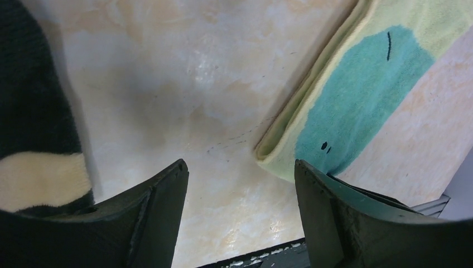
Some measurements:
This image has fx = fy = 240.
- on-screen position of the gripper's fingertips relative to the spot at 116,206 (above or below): above
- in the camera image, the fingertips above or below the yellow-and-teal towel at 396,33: below
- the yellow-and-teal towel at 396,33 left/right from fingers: 14 cm to the right
